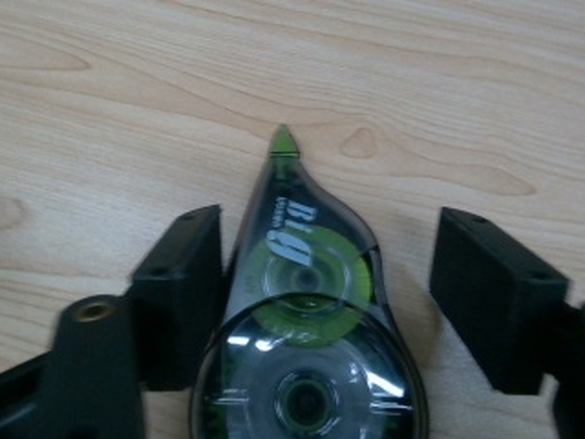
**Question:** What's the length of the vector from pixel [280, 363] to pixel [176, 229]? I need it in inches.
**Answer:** About 1.4 in.

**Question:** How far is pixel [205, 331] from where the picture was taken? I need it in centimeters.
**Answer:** About 7.8 cm.

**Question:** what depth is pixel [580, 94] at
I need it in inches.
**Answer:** About 6.1 in.

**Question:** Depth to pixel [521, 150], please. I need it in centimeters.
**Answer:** About 13.8 cm.

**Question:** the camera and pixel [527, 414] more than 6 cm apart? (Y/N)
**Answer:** Y.

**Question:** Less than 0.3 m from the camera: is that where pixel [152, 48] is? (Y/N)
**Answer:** Y.

